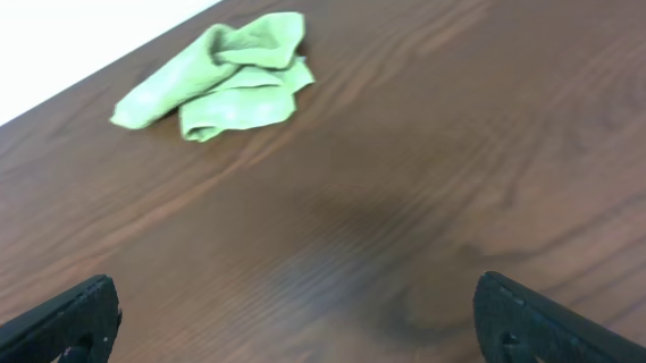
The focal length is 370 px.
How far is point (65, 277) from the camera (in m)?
0.349
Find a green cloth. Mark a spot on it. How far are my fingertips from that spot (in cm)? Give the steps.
Where the fingertips would meet: pixel (290, 302), depth ≈ 9.5 cm
Green cloth: pixel (232, 79), depth ≈ 42.4 cm
Ahead = object depth - fingertip depth = 42.4 - 9.5 = 32.9 cm
Right of the fingertips ≈ -6.7 cm
Down from the fingertips ≈ -13.5 cm
Total distance = √(ahead² + right² + down²) = √(32.9² + (-6.7)² + (-13.5)²) = 36.2 cm
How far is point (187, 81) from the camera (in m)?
0.414
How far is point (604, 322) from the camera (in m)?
0.221
